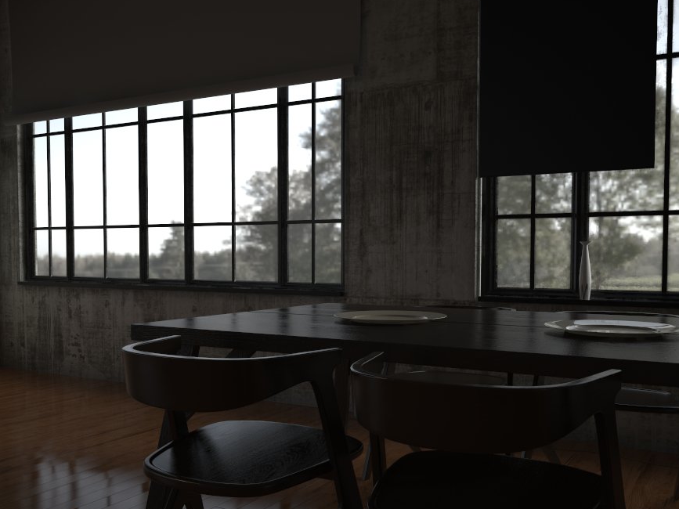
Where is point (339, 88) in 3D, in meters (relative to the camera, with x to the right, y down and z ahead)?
(0.00, -1.40, 5.92)

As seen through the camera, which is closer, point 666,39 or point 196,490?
point 196,490

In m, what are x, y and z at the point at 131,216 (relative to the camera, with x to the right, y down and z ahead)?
(-2.13, -0.38, 7.20)

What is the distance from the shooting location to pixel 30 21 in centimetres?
777

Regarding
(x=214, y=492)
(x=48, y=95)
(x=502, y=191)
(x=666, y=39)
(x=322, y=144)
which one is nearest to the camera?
(x=214, y=492)

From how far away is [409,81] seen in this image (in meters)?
5.46

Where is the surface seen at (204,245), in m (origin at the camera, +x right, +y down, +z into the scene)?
(-1.29, -0.08, 6.70)

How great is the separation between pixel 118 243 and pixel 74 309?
0.91 m

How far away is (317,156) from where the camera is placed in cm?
603

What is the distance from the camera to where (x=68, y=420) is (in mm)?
5466

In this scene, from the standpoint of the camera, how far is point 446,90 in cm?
531

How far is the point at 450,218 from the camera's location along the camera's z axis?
5.28 m

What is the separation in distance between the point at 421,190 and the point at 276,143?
61.1 inches

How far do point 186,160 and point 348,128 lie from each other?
184 centimetres

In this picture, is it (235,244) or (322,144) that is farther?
(235,244)

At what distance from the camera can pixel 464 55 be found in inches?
206

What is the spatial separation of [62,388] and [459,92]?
4657mm

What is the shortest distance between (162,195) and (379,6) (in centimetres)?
284

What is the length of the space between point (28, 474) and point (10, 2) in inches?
230

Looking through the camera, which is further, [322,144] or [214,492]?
[322,144]

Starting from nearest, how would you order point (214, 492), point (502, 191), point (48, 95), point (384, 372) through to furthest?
point (214, 492)
point (384, 372)
point (502, 191)
point (48, 95)

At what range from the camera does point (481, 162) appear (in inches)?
204

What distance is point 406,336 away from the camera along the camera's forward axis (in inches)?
102
